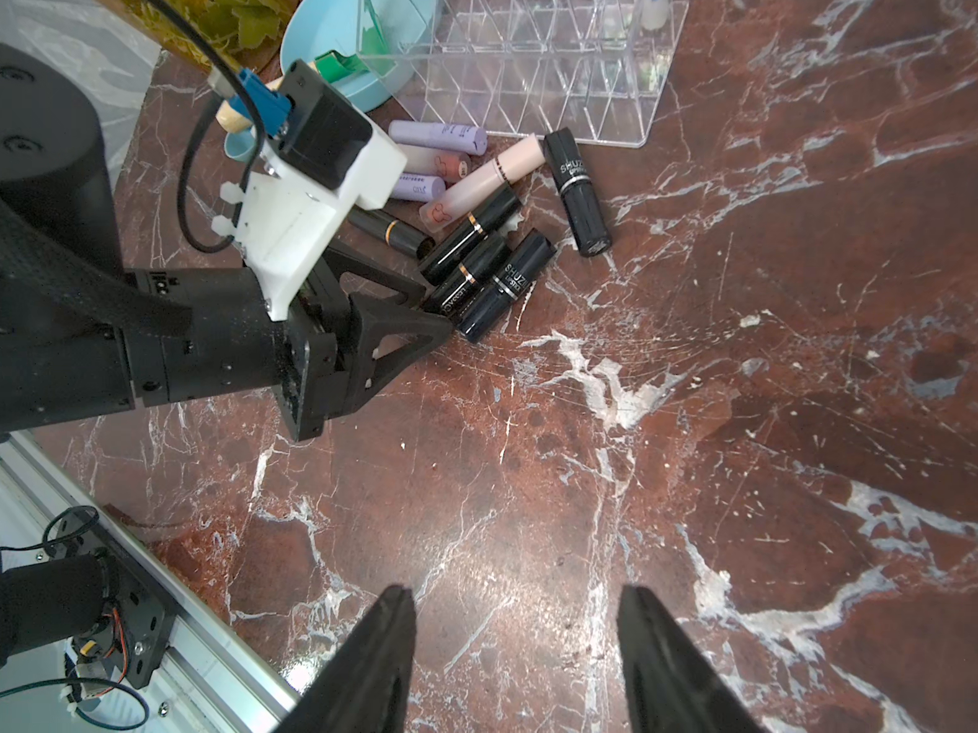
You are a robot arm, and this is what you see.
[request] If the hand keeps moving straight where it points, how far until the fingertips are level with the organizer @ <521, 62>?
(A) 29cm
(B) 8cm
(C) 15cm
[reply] A
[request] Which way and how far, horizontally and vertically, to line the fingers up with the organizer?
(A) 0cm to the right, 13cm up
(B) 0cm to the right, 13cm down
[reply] A
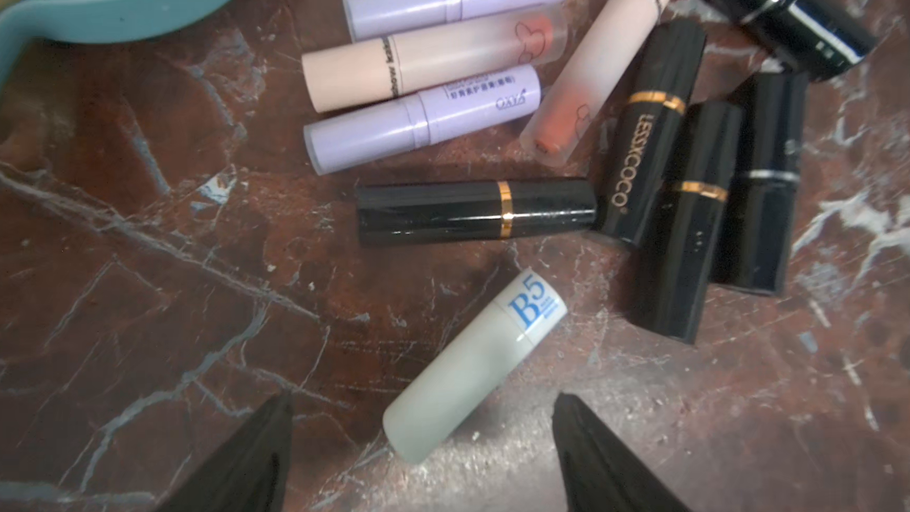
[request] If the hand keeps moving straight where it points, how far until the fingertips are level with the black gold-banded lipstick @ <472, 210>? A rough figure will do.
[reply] 4cm
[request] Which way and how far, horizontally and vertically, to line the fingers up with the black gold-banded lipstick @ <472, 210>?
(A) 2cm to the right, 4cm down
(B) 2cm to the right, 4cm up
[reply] B
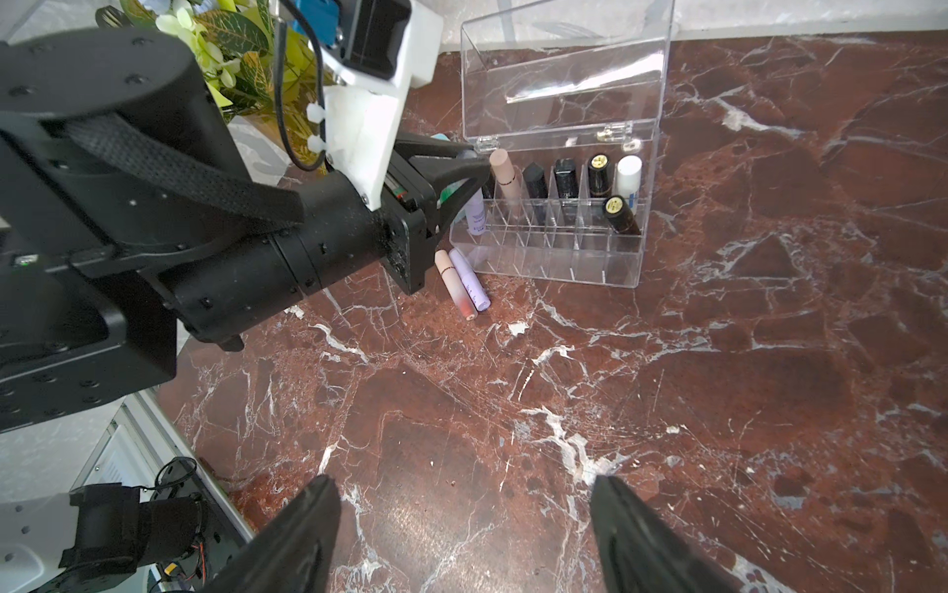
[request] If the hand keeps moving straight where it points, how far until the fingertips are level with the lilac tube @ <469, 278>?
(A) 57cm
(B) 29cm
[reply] B
